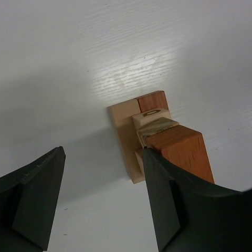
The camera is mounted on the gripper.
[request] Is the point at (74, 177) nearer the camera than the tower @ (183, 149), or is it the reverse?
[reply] the tower @ (183, 149)
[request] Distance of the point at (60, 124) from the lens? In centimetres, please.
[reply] about 21.4 centimetres
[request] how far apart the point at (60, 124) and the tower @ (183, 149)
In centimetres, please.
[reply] about 13.5 centimetres
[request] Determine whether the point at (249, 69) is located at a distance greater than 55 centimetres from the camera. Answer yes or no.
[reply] no
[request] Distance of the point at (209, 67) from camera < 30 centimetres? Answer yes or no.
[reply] yes
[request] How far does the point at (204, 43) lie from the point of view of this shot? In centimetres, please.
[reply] about 23.0 centimetres
